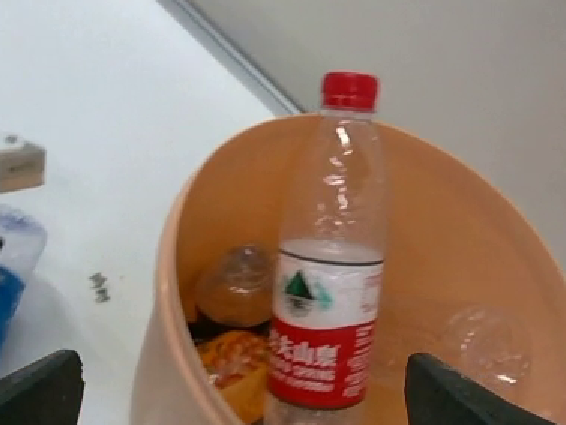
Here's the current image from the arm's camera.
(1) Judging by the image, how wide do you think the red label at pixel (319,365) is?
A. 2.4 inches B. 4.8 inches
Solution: A.
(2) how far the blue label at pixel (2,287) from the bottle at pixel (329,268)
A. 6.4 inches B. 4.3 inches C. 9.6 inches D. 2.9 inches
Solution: C.
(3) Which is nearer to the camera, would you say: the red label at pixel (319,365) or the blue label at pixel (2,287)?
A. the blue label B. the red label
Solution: B.
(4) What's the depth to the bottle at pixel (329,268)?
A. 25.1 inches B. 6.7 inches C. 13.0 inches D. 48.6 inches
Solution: C.
